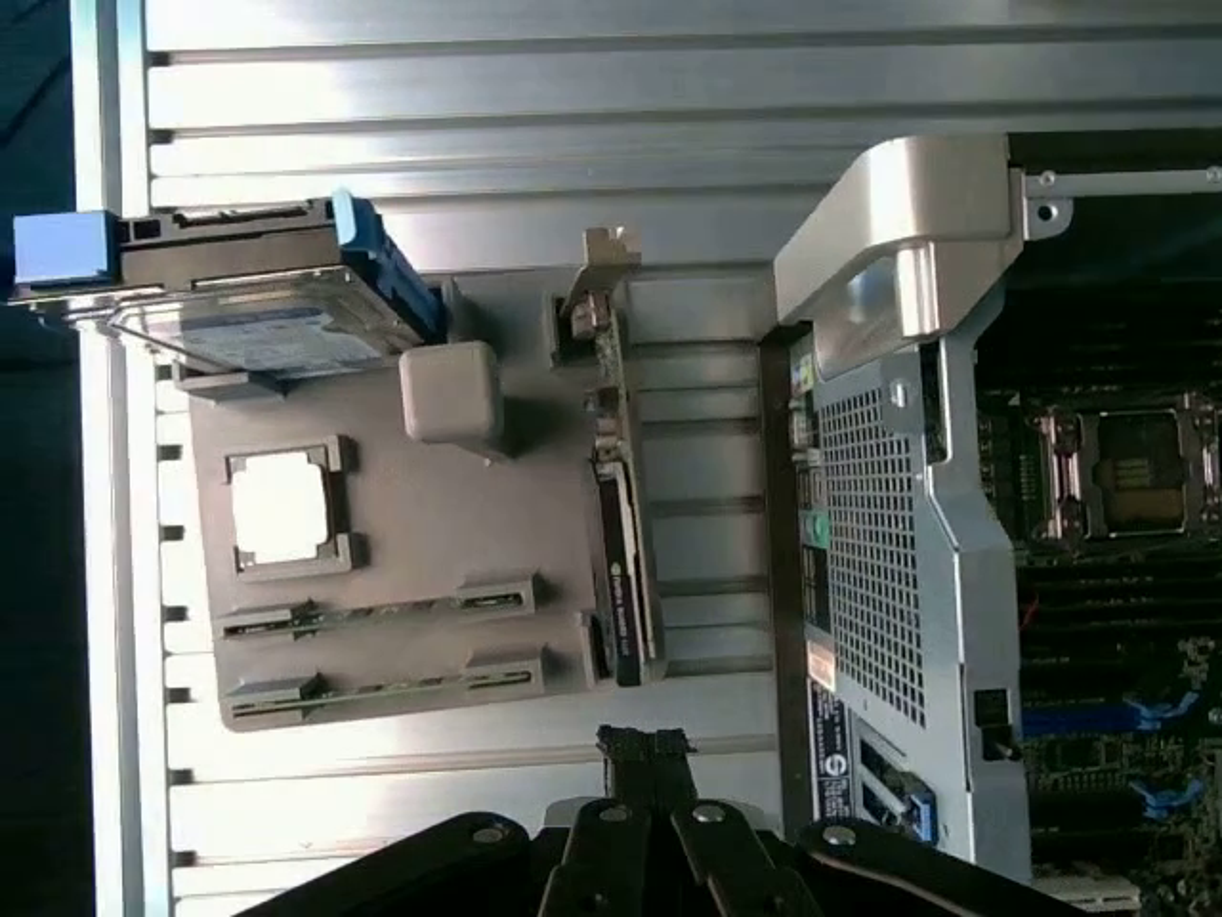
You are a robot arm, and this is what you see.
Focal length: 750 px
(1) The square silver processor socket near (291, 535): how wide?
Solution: 4.7 cm
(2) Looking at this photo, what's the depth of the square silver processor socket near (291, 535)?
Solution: 34.8 cm
